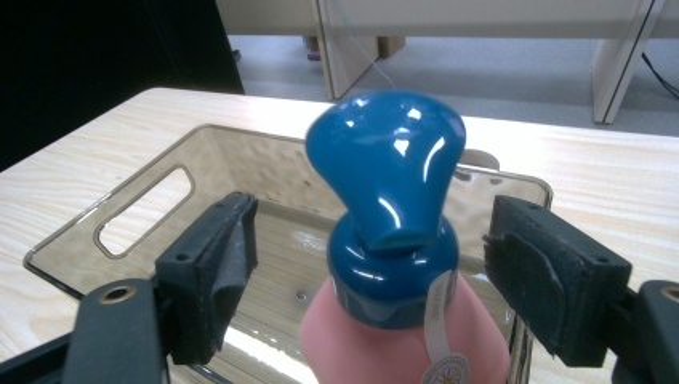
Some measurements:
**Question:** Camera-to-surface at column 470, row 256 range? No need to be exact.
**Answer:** Looks like 25 cm.

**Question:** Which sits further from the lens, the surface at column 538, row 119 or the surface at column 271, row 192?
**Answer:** The surface at column 538, row 119 sits farther back.

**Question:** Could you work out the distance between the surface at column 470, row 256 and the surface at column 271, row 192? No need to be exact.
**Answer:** Around 17 cm.

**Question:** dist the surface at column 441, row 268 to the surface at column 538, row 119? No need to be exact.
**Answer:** Best guess: 166 cm.

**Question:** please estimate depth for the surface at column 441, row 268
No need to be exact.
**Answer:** Approximately 9 cm.

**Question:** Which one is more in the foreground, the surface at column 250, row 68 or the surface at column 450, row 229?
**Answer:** The surface at column 450, row 229 is in front.

